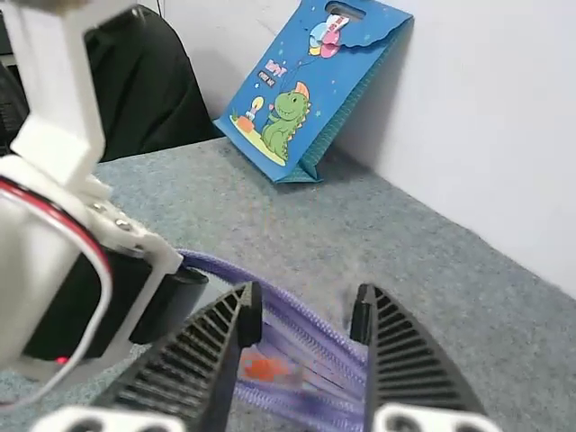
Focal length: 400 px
Between the spot at [416, 238] and the blue gift bag seen at [310, 85], the more distant from the lens is the blue gift bag seen at [310, 85].
Out of the spot at [189, 384] and the spot at [421, 172], the one further from the camera is the spot at [421, 172].
The range from the camera to the spot at [245, 197] is 0.52 m.
Of the spot at [399, 139] and the spot at [445, 310], the one nearer the lens is the spot at [445, 310].
Measured from the camera, the spot at [301, 40] is 0.58 m away.
